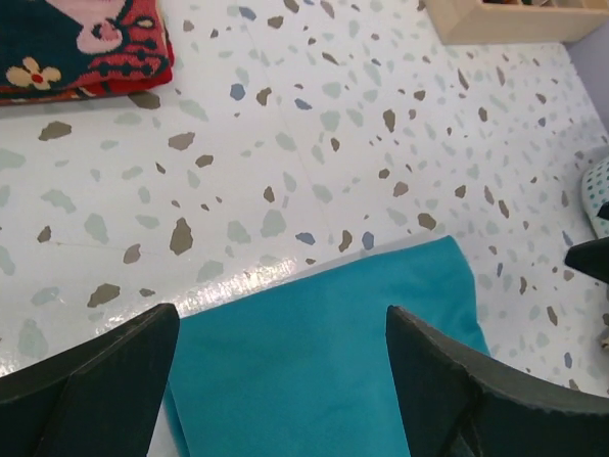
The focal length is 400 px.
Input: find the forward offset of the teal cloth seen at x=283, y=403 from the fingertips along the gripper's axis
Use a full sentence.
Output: Moving straight along its axis, the tool tip reaches the level of the teal cloth seen at x=283, y=403 after 1.4 centimetres.
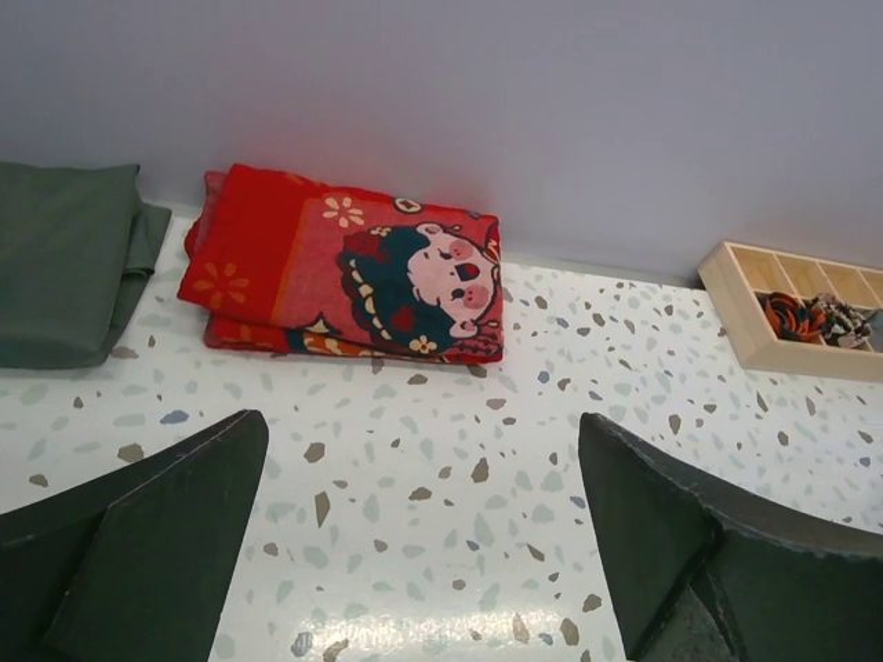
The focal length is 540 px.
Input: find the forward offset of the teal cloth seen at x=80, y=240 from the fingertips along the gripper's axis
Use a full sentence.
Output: Moving straight along its axis, the tool tip reaches the level of the teal cloth seen at x=80, y=240 after 27.1 centimetres.
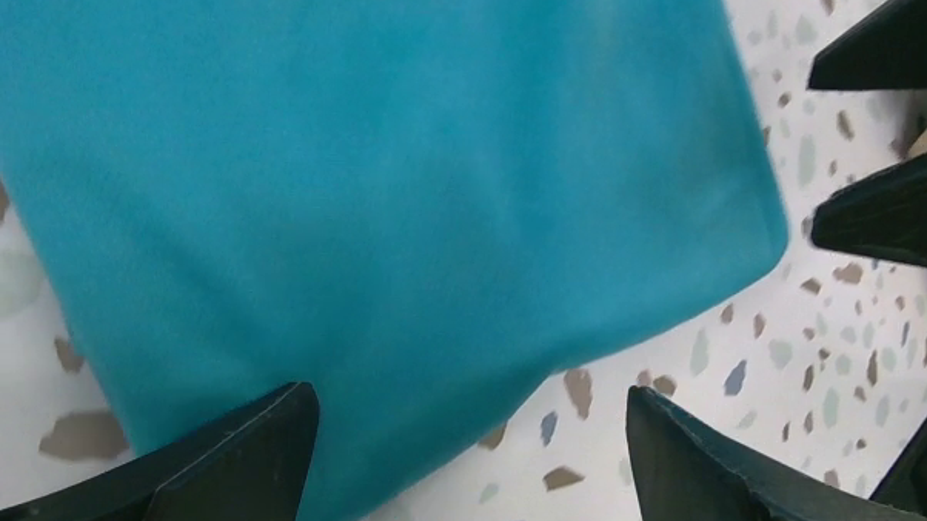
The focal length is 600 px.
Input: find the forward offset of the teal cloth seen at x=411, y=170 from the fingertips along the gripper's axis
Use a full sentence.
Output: Moving straight along its axis, the tool tip reaches the level of the teal cloth seen at x=411, y=170 after 5.9 centimetres.
